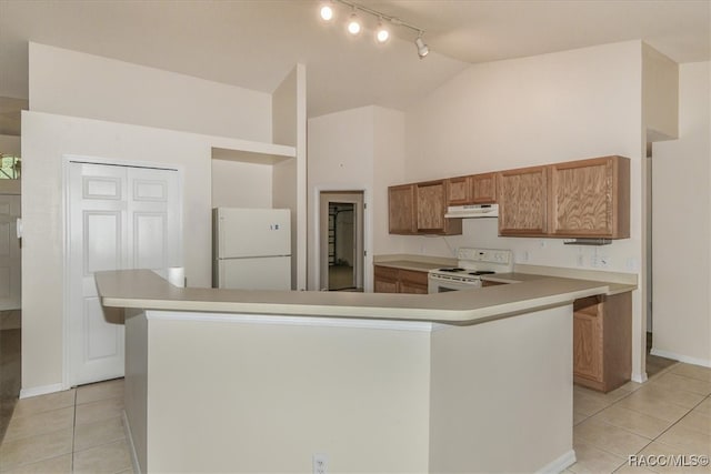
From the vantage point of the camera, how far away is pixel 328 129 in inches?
217

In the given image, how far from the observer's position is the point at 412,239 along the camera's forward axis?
5598mm

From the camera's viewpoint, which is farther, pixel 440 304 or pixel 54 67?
pixel 54 67

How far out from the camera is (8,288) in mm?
6039

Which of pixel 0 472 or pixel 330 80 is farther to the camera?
pixel 330 80

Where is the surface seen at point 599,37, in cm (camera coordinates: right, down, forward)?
(216, -177, 338)

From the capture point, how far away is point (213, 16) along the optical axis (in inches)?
127

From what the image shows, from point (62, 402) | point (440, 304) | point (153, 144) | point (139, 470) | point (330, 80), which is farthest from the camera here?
point (330, 80)

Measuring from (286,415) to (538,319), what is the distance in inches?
53.8

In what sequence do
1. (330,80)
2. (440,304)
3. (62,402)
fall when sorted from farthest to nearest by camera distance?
(330,80) > (62,402) > (440,304)

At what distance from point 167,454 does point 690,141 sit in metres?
5.04

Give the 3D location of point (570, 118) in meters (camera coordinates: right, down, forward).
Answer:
(2.13, -1.18, 3.79)

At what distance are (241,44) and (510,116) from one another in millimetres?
2963

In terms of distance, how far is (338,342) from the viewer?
1.67 metres

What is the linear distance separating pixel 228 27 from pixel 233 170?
1.63m

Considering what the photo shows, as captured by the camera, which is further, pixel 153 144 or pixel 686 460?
pixel 153 144

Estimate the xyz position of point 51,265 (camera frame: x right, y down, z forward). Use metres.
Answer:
(-2.52, 0.24, 3.16)

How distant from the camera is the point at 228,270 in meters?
3.83

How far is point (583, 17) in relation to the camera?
309cm

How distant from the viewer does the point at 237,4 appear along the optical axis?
122 inches

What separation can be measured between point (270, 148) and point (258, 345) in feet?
9.43

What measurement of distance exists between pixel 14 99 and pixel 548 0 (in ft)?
19.2

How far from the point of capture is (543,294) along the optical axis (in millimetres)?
1911
